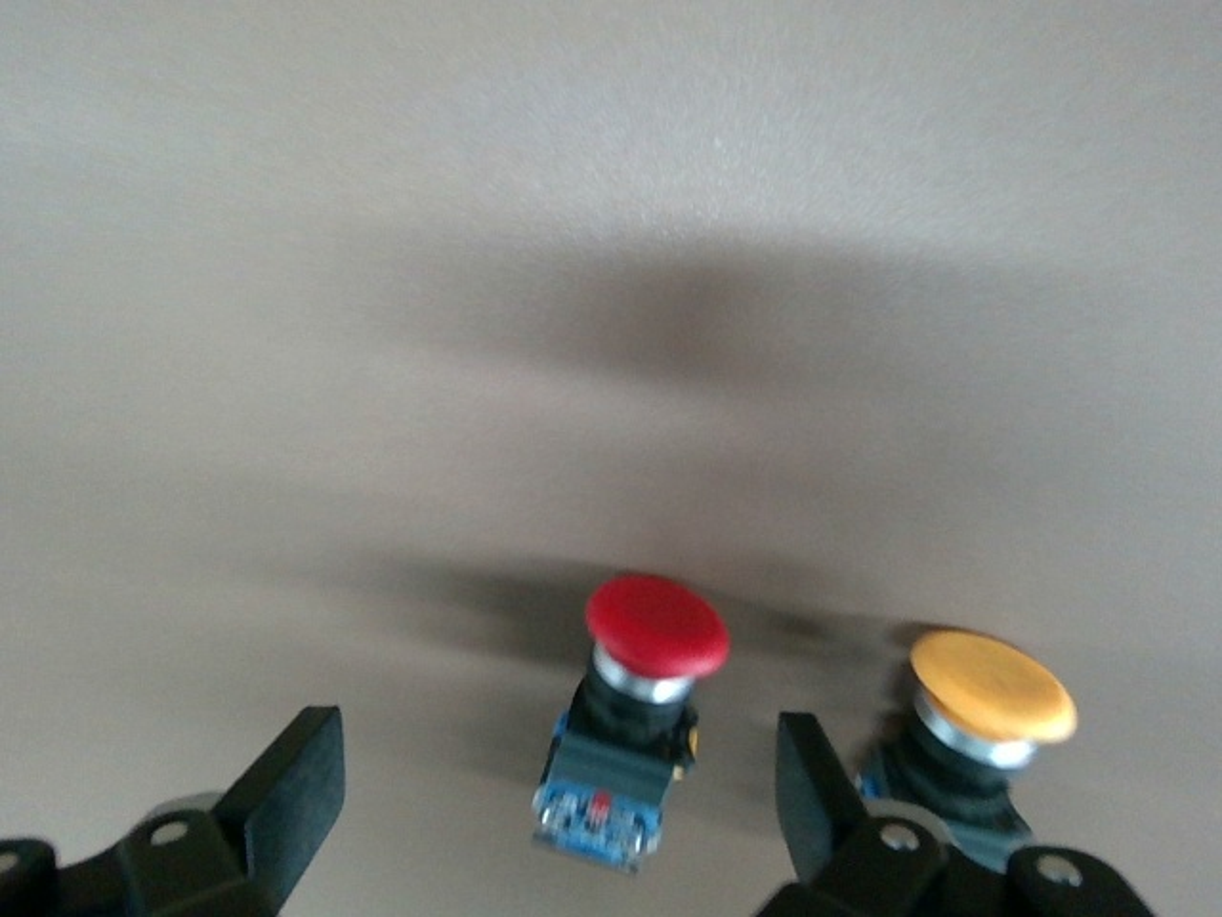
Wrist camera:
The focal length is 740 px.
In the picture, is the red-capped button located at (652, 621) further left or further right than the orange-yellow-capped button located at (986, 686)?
left
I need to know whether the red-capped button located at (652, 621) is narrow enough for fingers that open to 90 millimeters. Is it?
yes
